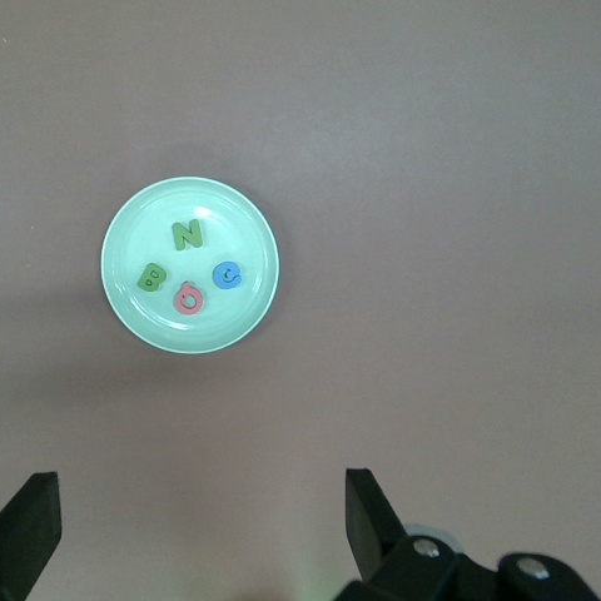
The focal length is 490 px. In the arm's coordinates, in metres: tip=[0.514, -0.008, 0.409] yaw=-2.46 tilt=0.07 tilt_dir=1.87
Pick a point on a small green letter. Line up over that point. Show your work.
Small green letter: at (183, 234)
Where the gripper would land: (230, 290)
Offset right in the image ≈ -0.053 m
Offset up in the image ≈ 0.065 m
Image right, in the arm's axes = (cos(yaw), sin(yaw)) = (cos(-2.46), sin(-2.46)) = (-0.777, -0.630)
Image up, in the arm's axes = (-sin(yaw), cos(yaw)) = (0.630, -0.777)
Move = offset right × image right + offset up × image up = -0.053 × (-0.777, -0.630) + 0.065 × (0.630, -0.777) = (0.082, -0.017) m
Target = tip + move = (0.514, -0.008) + (0.082, -0.017) = (0.596, -0.025) m
Length of the move = √(0.082² + (-0.017)²) = 0.084 m
Lined up already (within 0.02 m)? 0.084 ≥ 0.02, so no
